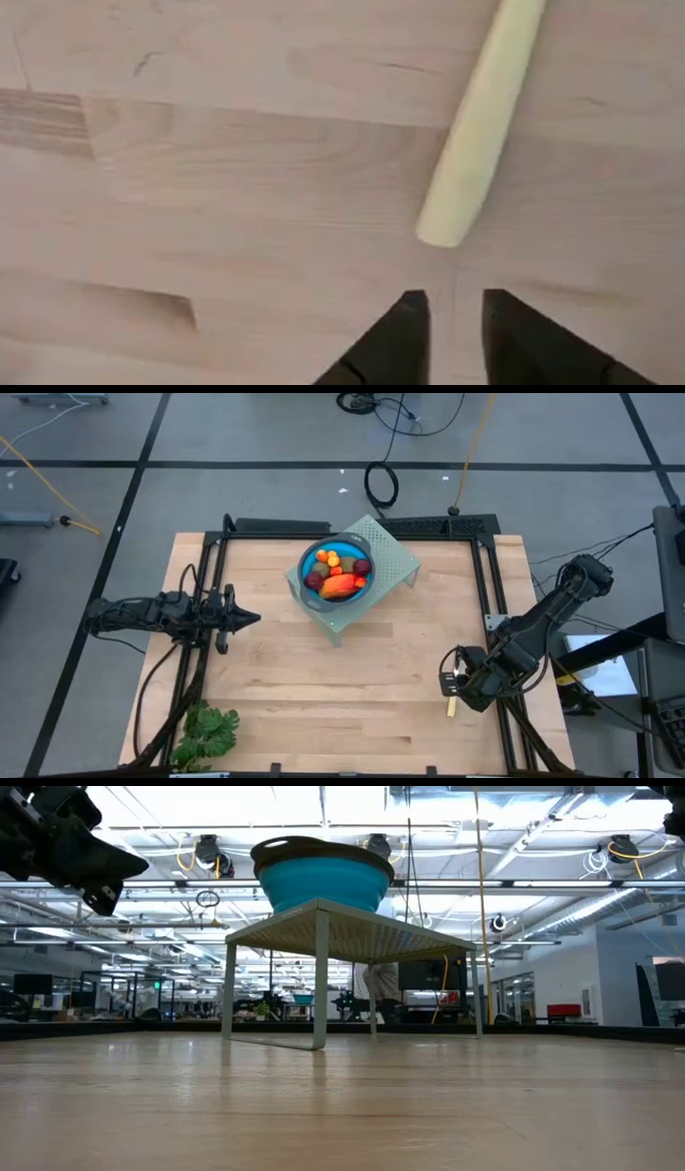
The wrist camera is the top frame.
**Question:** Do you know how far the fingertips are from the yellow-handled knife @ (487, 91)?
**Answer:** 0.104 m.

